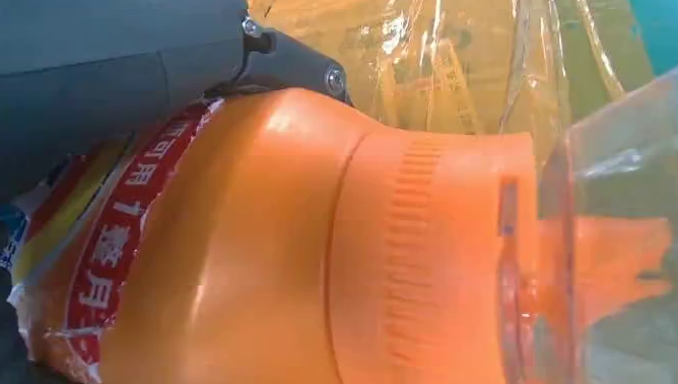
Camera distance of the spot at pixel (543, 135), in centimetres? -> Looks like 15.3 centimetres.
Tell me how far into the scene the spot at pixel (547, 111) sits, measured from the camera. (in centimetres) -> The camera is 15.9 centimetres from the spot at pixel (547, 111).
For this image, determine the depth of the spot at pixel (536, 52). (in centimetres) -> About 18.0 centimetres.
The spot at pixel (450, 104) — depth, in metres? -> About 0.175 metres.
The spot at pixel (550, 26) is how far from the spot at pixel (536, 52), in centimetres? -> Best guess: 1.8 centimetres.
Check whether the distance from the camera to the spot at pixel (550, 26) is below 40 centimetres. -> Yes.
